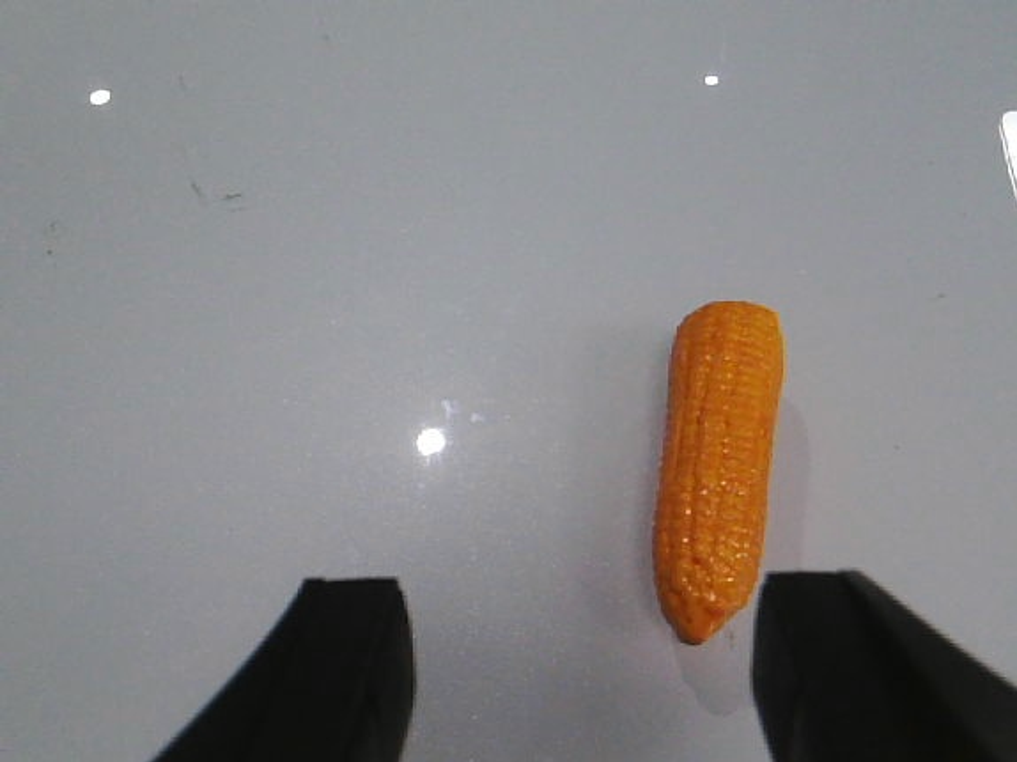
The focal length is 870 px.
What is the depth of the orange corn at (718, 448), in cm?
33.6
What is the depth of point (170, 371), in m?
0.392
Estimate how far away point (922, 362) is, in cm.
37.3
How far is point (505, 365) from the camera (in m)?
0.385
